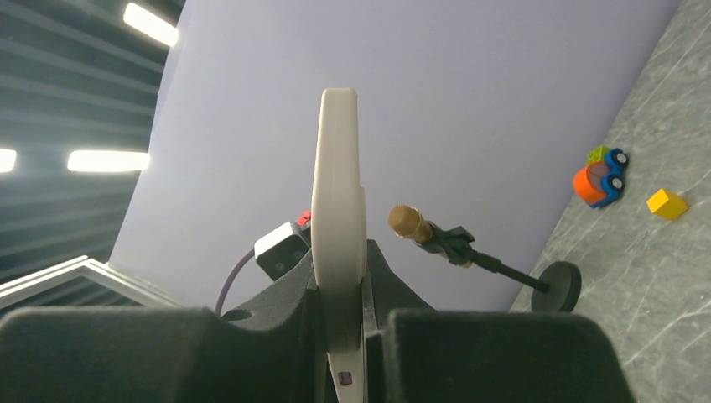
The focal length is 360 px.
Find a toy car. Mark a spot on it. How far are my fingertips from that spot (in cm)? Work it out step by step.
Where the fingertips would meet: at (348, 245), depth ≈ 14.9 cm
Toy car: at (599, 180), depth ≈ 56.2 cm
Ahead = object depth − fingertip depth = 56.2 − 14.9 = 41.3 cm
Right of the fingertips ≈ 37.5 cm
Down from the fingertips ≈ -4.8 cm
Total distance = √(ahead² + right² + down²) = √(41.3² + 37.5² + (-4.8)²) = 56.0 cm
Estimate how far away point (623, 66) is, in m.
0.685
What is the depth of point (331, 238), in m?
0.095
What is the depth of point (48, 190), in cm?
221.2
